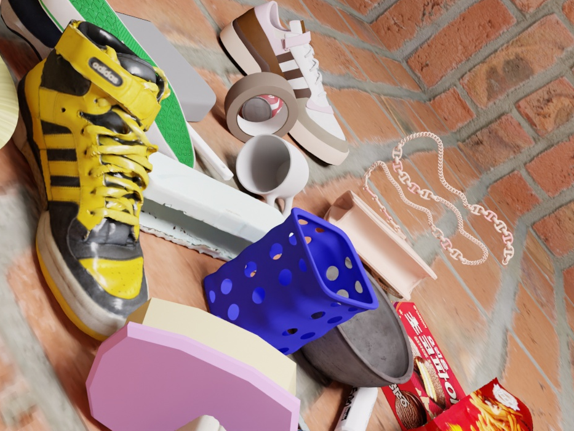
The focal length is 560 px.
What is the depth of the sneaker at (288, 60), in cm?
91.6
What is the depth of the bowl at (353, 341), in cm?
57.3
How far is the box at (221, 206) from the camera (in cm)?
54.4
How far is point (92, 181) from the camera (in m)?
0.366
